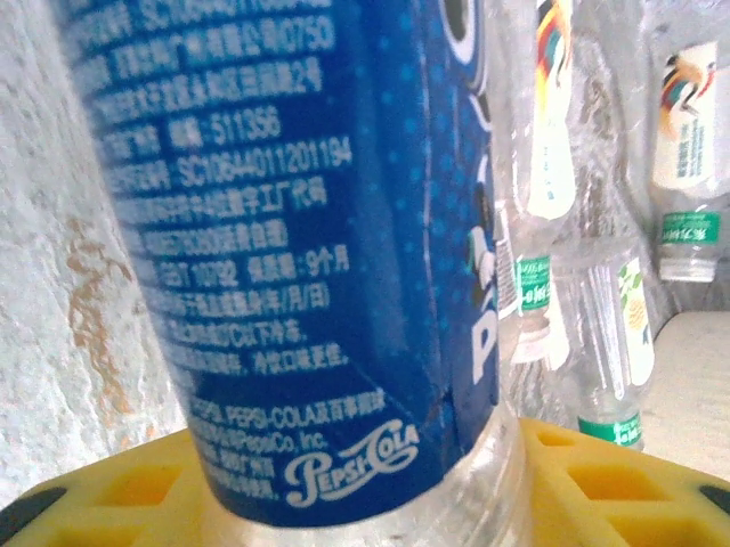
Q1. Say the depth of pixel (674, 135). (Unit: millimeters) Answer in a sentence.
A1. I'd say 377 mm.

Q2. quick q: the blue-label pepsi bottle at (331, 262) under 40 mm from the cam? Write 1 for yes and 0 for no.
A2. 0

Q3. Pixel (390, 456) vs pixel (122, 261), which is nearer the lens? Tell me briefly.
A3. Pixel (390, 456), it seems.

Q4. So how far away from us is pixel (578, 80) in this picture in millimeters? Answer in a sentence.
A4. Its depth is about 342 mm.

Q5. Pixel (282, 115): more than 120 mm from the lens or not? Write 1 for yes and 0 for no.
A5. 0

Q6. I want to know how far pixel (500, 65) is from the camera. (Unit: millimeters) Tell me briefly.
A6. About 207 mm from the camera.

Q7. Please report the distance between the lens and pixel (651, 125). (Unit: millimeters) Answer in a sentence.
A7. It's about 404 mm away.

